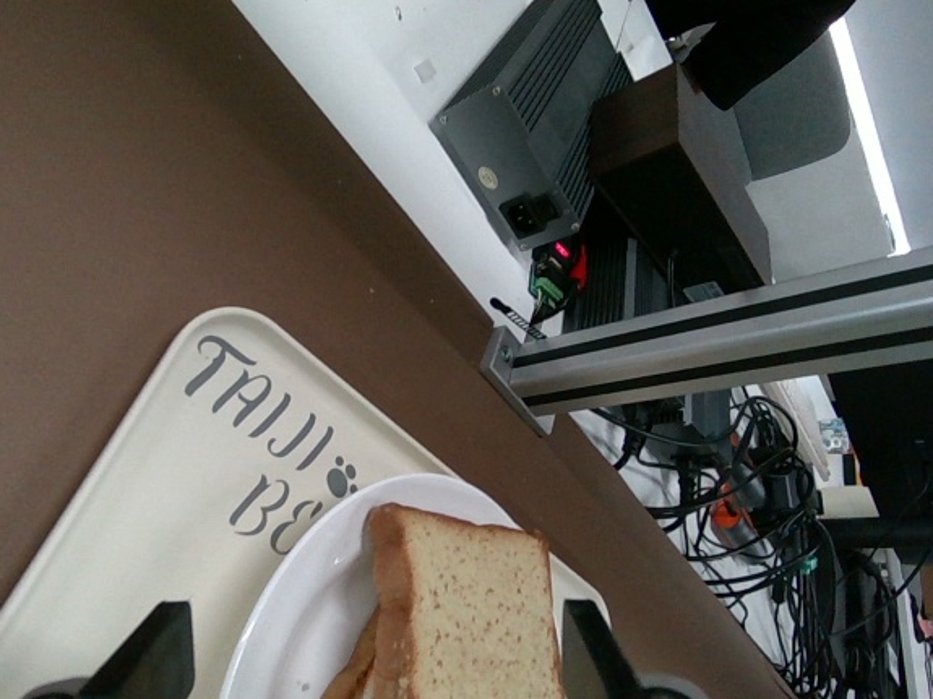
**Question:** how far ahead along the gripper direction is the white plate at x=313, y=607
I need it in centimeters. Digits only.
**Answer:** 10.9

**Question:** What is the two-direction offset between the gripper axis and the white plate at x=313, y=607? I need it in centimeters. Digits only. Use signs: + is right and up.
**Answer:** -3.6, -5.0

